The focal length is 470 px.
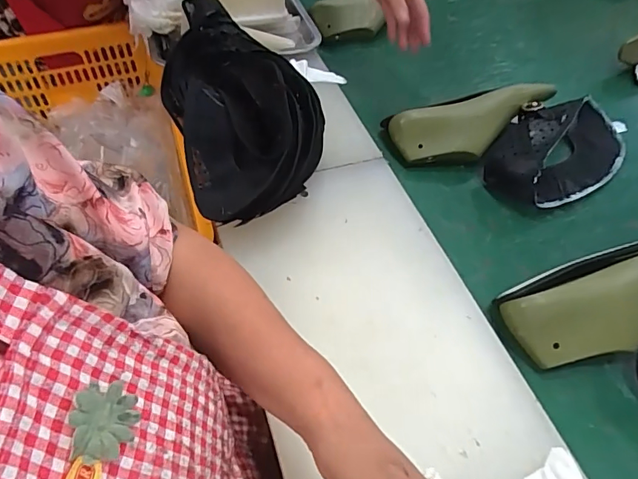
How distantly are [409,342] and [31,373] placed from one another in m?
0.368

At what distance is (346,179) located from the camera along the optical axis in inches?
24.94

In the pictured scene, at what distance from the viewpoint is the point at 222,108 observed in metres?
0.586

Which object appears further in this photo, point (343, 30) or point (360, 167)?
point (343, 30)

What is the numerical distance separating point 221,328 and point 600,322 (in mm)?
414

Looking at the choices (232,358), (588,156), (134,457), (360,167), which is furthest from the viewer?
(588,156)

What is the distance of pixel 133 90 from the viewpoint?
1009 millimetres

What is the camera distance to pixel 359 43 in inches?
36.30

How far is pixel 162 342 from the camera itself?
0.930 ft

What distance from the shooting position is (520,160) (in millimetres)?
664

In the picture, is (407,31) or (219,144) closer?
(219,144)

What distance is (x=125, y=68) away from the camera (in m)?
0.985

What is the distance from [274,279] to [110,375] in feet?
0.924

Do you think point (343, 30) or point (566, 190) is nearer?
point (566, 190)

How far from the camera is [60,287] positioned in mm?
231

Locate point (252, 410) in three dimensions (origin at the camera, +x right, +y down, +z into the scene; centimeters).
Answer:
(-7.6, 18.7, 53.5)

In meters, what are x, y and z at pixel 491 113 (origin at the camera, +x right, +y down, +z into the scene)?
(0.254, -0.192, 0.707)

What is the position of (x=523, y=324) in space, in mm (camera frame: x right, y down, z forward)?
(219, 88, 542)

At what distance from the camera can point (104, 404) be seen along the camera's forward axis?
0.234 metres

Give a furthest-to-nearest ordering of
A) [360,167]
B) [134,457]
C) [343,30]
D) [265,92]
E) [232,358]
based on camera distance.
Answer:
[343,30] > [360,167] > [265,92] > [232,358] > [134,457]

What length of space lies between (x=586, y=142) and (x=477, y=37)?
334 millimetres

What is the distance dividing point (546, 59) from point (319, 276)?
71.7cm

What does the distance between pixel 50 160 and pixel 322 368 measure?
0.218 metres
